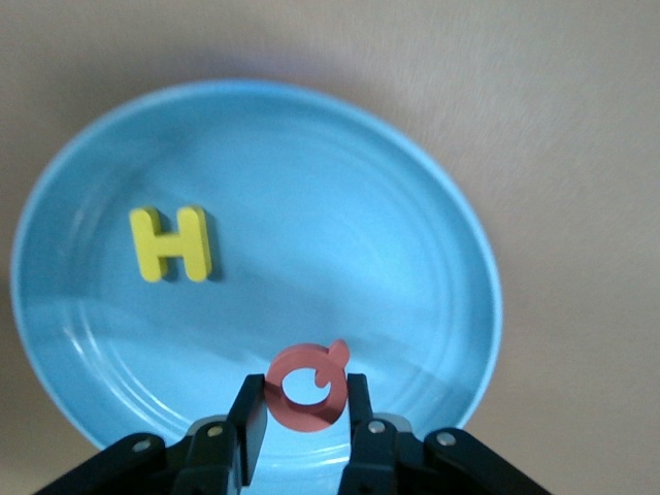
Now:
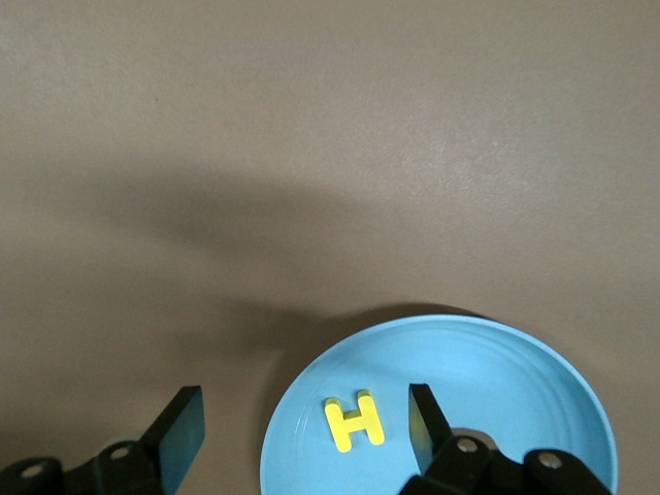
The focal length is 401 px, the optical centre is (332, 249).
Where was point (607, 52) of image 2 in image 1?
out of view
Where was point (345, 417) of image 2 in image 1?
[158, 233]
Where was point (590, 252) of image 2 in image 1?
[560, 74]
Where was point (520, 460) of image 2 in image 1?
[381, 345]
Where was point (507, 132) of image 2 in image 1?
out of view
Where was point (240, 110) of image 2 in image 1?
out of view
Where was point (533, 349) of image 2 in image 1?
[434, 189]
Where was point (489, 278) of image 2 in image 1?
[405, 77]
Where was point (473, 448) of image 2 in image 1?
on the gripper
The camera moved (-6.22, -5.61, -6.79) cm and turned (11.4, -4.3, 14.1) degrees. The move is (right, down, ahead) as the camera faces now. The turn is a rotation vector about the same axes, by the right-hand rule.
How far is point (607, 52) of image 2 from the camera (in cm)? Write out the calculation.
Match in image 1: out of view, so can't triangulate
Depth by eye ~ 20.0 cm
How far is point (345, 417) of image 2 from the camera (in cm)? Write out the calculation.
Match in image 1: (158, 233)
Lens distortion: small
Corrected for the turn = (158, 233) rotated by (-11.4, 4.3, -14.1) degrees = (200, 351)
Shift in x = 200 - 345 = -145 px
Pixels from centre = 200 - 332 = -132 px
Depth = (focal length * move right - pixels from centre * move ahead) / shift = (401 * (-6.22) - (-132) * (-6.79)) / (-145) = (-2494.22 - 896.28) / (-145) = -3390.5 / (-145) = 23.4 cm
